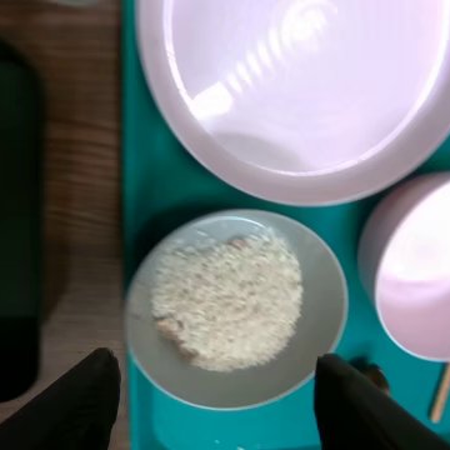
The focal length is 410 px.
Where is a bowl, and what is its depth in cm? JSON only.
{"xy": [238, 389], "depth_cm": 24.3}
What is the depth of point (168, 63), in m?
0.206
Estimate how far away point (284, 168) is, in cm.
23.7
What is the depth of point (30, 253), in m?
0.236
